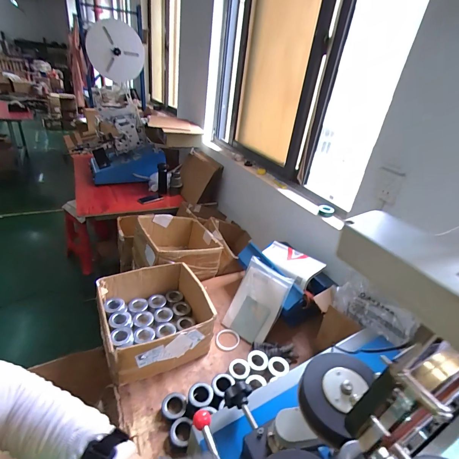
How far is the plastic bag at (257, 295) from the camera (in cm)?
105.4
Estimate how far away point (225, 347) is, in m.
1.02
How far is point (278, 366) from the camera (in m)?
0.91
